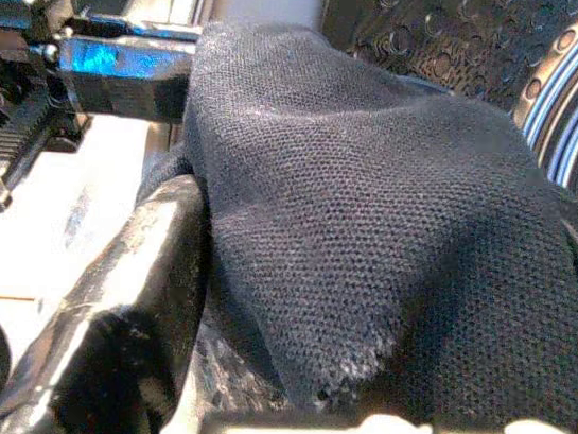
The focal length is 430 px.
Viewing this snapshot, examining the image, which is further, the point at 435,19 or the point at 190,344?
the point at 435,19

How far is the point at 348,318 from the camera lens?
6.1 centimetres

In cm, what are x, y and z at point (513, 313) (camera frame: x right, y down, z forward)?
(3.3, 1.4, 6.3)

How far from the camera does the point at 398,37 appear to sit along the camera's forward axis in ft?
1.234

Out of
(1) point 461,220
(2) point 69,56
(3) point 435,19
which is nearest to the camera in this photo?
(1) point 461,220

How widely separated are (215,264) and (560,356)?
0.057 m

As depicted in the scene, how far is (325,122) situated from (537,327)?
1.90 inches

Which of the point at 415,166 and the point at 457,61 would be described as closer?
the point at 415,166

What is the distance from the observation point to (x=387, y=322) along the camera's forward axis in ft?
0.200

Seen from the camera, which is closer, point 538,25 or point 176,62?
point 176,62

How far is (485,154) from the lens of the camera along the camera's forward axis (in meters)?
0.071

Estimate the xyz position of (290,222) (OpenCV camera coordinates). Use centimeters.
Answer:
(0.0, 0.1, 6.8)

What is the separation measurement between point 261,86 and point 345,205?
40mm

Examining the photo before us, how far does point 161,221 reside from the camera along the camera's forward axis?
7.3 centimetres

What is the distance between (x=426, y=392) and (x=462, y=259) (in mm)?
20

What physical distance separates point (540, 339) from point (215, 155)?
0.061 meters

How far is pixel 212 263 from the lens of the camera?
83 mm

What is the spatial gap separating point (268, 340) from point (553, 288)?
0.044 metres

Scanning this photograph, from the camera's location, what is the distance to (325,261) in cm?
6.4

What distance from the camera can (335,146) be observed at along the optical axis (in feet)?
0.243

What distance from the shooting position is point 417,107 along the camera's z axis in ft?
0.270

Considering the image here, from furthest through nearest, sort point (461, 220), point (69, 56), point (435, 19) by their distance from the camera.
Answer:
point (435, 19) > point (69, 56) > point (461, 220)

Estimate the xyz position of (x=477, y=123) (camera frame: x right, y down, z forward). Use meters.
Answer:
(0.035, -0.017, 0.079)
